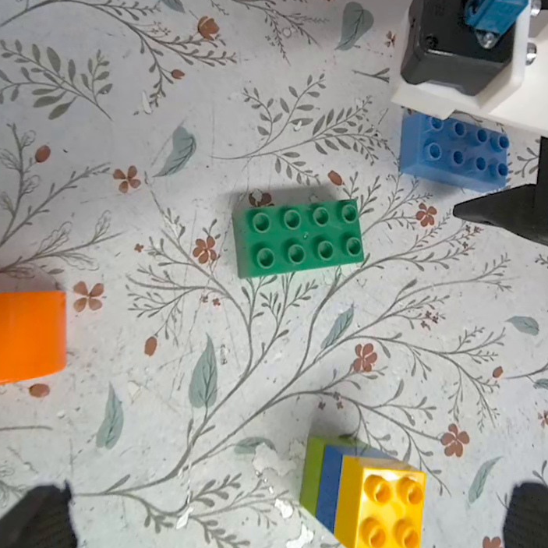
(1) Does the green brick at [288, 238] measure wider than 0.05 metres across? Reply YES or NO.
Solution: NO
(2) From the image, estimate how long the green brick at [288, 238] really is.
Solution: 0.065 metres
